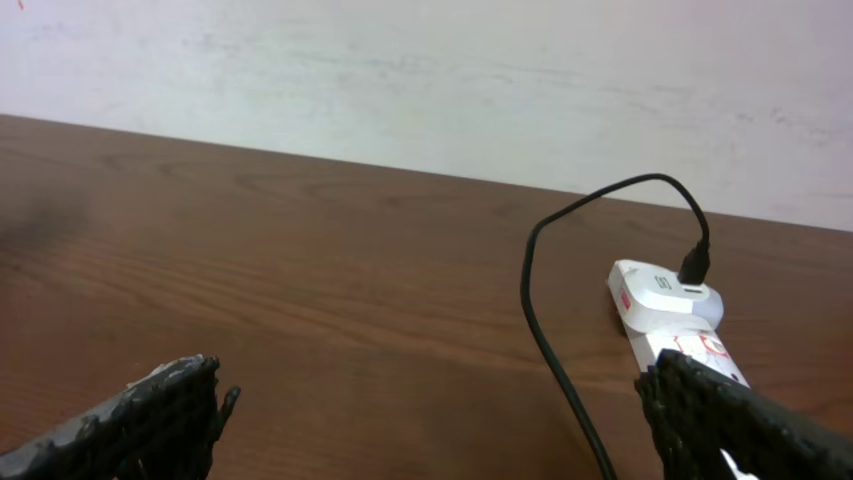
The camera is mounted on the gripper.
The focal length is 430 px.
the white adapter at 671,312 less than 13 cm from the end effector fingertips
no
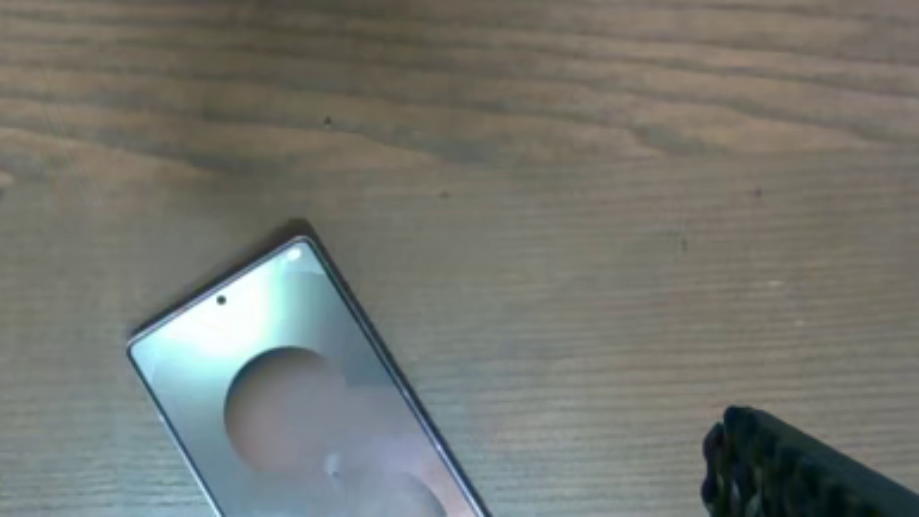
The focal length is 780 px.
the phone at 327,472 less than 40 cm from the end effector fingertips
yes
